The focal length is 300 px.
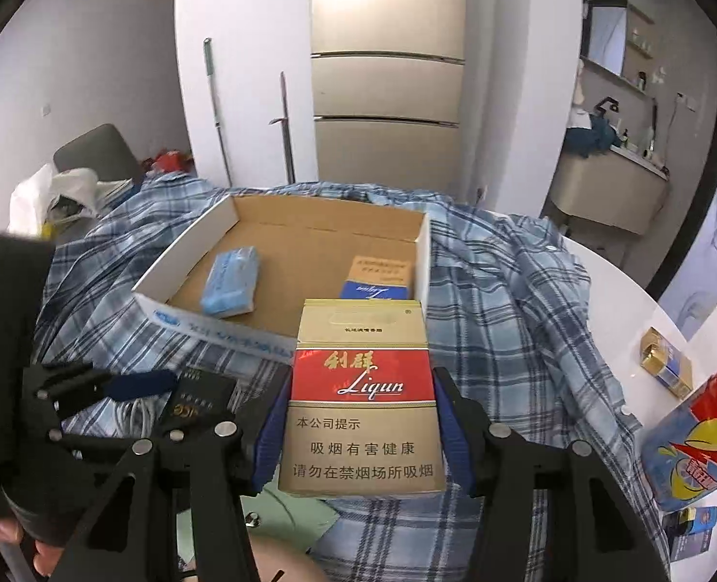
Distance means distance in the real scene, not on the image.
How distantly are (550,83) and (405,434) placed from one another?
4.299 ft

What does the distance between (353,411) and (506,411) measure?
140 millimetres

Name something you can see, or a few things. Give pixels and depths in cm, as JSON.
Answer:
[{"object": "cardboard tray", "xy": [185, 258], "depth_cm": 27.2}, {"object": "red-and-gold Liqun pack", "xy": [362, 398], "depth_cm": 10.2}]

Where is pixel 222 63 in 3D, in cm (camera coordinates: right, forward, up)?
(-73.9, 112.9, 124.3)

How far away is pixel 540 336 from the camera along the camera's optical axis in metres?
0.208

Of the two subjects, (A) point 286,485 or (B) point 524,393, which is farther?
(B) point 524,393

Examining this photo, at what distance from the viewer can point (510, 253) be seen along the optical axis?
0.272 m

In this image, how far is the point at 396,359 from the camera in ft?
0.373

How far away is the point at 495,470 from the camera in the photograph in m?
0.060

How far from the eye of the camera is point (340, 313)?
131 mm

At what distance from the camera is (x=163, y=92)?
6.850ft

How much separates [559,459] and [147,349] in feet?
0.960

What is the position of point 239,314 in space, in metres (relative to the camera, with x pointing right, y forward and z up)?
(-0.103, 0.245, -0.020)

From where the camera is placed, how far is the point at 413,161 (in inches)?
40.53

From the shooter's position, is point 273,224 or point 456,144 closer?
point 273,224

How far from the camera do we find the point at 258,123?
54.97 inches

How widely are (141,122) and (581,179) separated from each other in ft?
11.619
